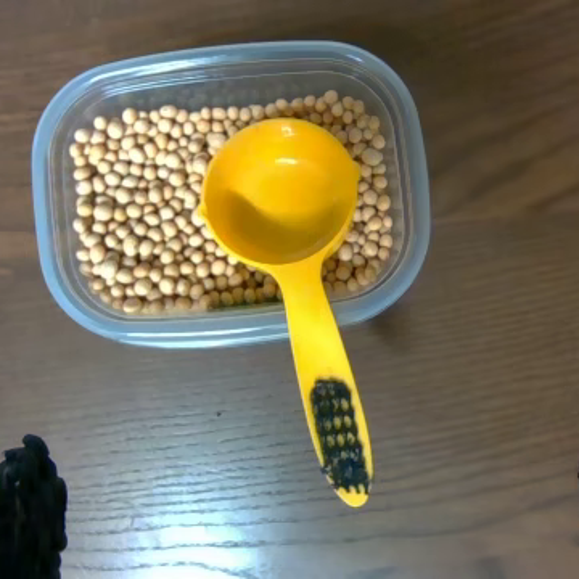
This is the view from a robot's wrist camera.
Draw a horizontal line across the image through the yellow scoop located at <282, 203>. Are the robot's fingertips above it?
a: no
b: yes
a
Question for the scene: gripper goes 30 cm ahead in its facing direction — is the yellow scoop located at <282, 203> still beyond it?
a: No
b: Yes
a
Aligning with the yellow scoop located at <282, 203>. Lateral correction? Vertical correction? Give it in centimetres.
left 0.9 cm, up 1.0 cm
